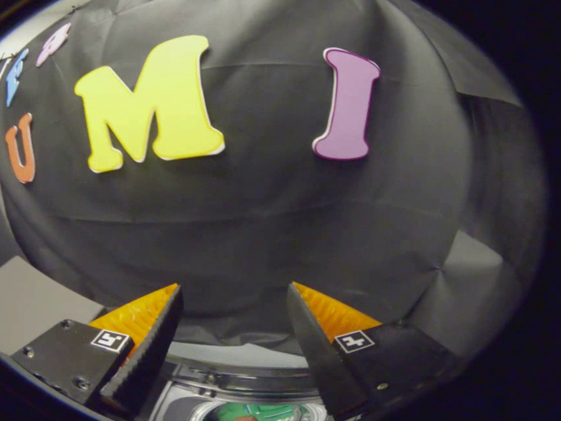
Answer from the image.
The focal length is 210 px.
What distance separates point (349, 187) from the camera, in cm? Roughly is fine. 44 centimetres
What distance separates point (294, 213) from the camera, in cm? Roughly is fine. 47 centimetres
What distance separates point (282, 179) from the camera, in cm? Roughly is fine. 42 centimetres
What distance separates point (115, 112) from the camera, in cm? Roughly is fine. 28 centimetres
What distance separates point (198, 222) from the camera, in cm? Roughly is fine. 46 centimetres
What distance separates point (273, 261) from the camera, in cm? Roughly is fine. 54 centimetres
